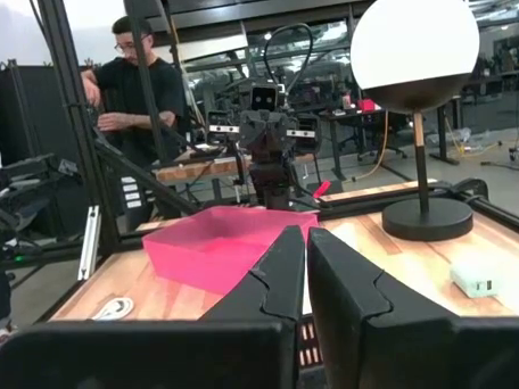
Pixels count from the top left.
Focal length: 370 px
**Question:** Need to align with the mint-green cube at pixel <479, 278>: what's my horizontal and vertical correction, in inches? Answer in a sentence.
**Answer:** Move 9.3 inches right and 8.3 inches down to align with the mint-green cube at pixel <479, 278>.

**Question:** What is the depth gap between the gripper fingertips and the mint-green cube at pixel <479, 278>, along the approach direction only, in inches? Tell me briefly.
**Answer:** Still 11.1 inches.

